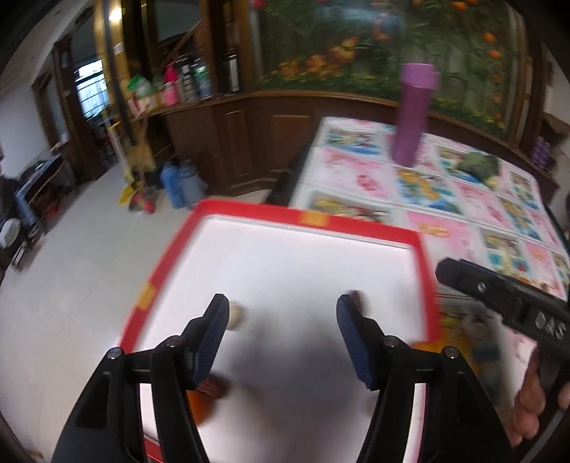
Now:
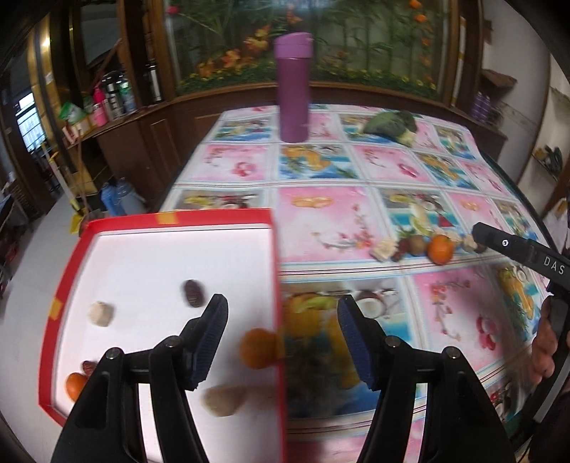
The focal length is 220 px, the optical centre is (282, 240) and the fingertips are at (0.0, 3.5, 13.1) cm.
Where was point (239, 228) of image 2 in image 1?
[387, 244]
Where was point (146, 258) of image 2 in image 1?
[286, 257]
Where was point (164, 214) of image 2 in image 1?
[311, 214]
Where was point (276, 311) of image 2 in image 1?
[432, 328]
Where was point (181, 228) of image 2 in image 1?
[327, 232]
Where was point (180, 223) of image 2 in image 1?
[327, 227]
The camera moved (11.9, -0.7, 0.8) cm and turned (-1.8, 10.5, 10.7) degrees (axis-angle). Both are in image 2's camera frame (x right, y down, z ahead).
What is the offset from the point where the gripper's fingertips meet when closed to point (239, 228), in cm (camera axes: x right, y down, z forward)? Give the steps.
In image 1: (387, 244)
Lens distortion: too large to triangulate
Estimated depth: about 24.3 cm
Right of the camera = (x - centre x) * depth / focal length = (239 - 282) * 24.3 / 220 = -4.7 cm
Down from the camera = (y - centre y) * depth / focal length = (228 - 240) * 24.3 / 220 = -1.3 cm
From the fingertips = (right, down, depth) - fingertips = (-4.7, -1.3, 24.3) - (0.0, 3.5, 13.1) = (-4.7, -4.8, 11.2) cm
If I closed now, would that point be between the fingertips? no
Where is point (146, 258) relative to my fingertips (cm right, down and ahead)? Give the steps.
In image 1: (286, 257)
Lens distortion: too large to triangulate
Estimated depth: about 21.4 cm
Right of the camera: about -15.4 cm
Down from the camera: about 2.0 cm
From the fingertips = (right, down, depth) - fingertips = (-15.4, 2.0, 21.4) - (0.0, 3.5, 13.1) = (-15.4, -1.5, 8.3) cm
If I closed now, would that point be between the fingertips? no
